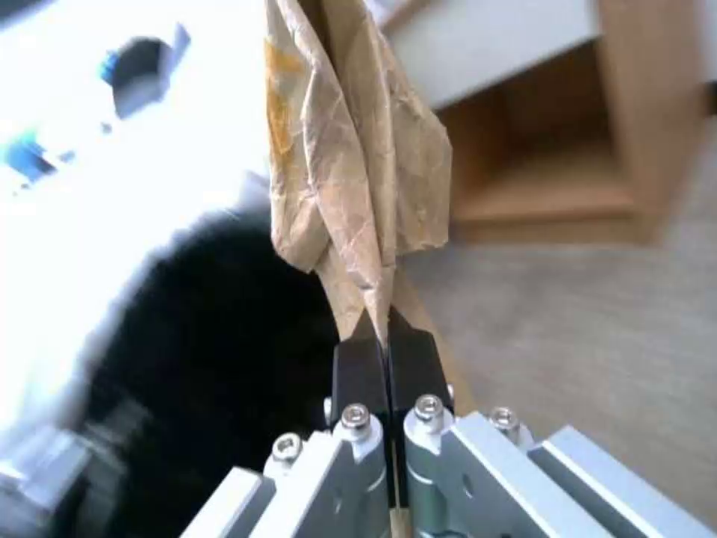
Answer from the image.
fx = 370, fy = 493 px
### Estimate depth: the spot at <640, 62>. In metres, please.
The depth is 0.658m.

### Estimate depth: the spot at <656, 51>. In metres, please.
The depth is 0.668m.

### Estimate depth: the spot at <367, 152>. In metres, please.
The depth is 0.125m.

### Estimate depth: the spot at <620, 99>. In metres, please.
The depth is 0.626m.

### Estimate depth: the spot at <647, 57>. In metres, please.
The depth is 0.665m.

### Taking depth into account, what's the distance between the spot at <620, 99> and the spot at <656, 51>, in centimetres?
Around 13.2cm, point to point.

